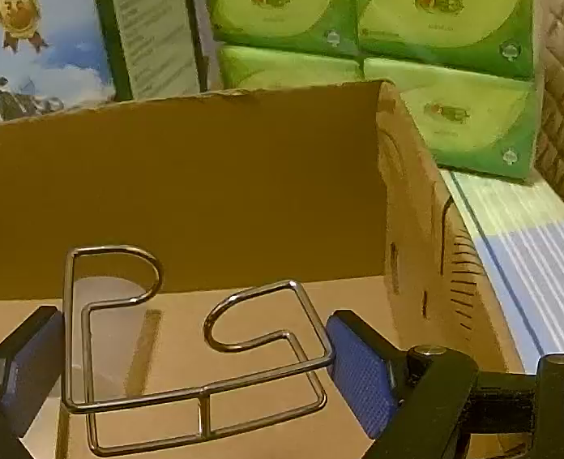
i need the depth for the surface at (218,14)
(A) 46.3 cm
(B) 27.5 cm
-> (A)
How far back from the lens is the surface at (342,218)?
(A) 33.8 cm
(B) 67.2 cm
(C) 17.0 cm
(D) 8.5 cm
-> (A)
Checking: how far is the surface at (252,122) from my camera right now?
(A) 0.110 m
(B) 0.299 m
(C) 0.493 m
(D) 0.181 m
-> (B)
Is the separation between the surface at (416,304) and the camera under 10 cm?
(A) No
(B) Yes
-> (A)
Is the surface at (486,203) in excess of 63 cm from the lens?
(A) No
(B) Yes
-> (A)
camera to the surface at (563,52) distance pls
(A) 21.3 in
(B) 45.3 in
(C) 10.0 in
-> (A)
